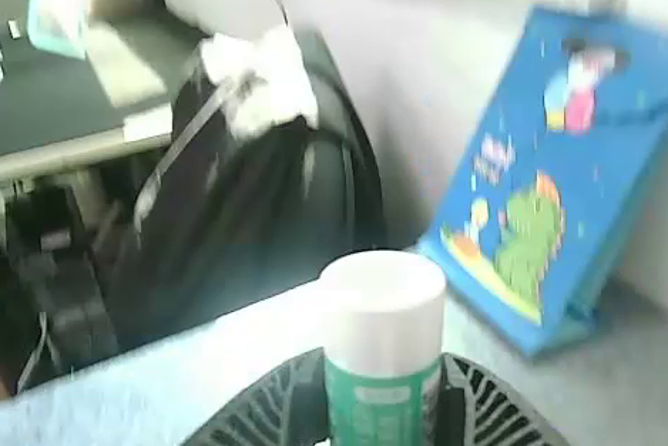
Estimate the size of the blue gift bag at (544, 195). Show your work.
Real size ≈ 26.9 cm
Edge pixels: (491, 320), (619, 20)
Size in pixels = √((619 − 491)² + (320 − 20)²) = 326 px
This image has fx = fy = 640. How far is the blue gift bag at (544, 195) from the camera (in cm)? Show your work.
Distance = focal length × real size ÷ size in pixels = 640 × 26.9 ÷ 326 = 52.8 cm
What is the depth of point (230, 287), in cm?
85.5
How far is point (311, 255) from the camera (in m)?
0.772
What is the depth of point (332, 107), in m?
0.759
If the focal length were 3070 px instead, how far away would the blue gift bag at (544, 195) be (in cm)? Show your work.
Distance = focal length × real size ÷ size in pixels = 3070 × 26.9 ÷ 326 = 253.3 cm
